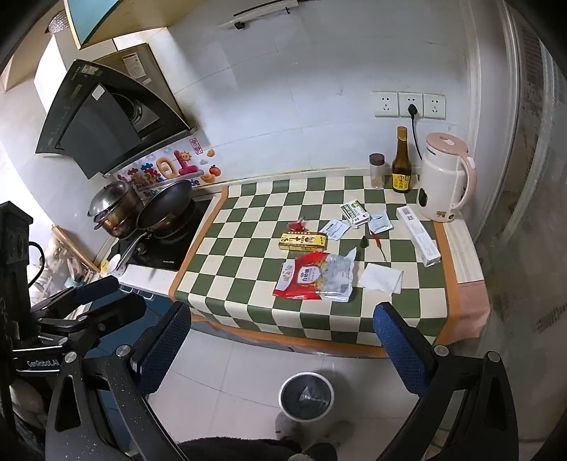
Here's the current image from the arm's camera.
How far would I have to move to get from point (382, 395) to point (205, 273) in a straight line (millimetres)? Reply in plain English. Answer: approx 1075mm
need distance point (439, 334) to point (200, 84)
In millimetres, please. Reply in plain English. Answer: Straight line: 1089mm.
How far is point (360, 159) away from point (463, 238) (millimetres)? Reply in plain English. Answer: The distance is about 464mm.
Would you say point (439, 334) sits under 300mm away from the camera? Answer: Nope.
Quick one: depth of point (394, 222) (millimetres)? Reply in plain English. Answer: Around 614mm.
